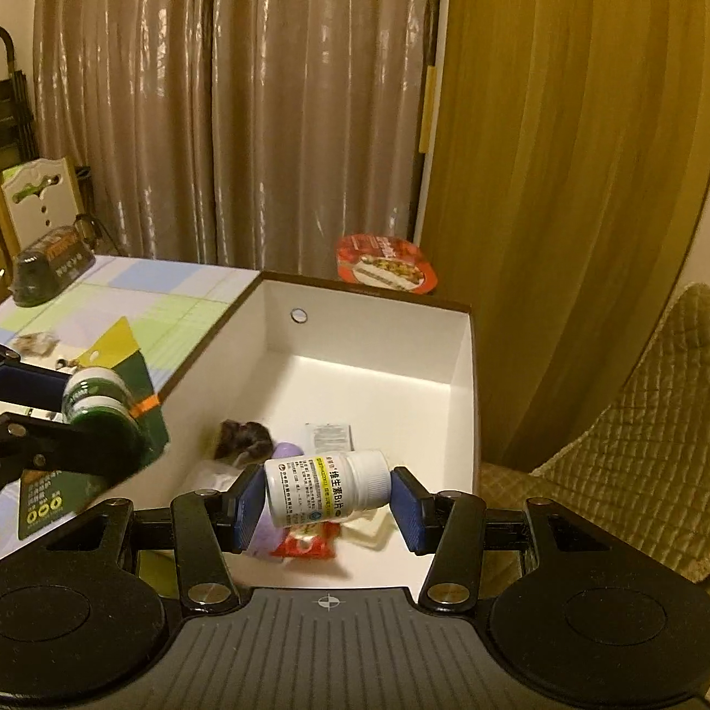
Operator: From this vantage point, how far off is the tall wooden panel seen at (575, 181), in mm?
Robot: I'd estimate 488 mm.
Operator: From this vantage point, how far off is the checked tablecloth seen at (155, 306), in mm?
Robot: I'd estimate 598 mm.
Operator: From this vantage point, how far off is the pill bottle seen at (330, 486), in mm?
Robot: I'd estimate 127 mm.
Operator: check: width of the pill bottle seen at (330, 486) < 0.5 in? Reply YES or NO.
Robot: NO
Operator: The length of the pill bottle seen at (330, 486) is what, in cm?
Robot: I'd guess 4.0 cm.
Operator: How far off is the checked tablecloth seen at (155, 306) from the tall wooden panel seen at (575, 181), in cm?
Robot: Estimated: 68.6 cm.
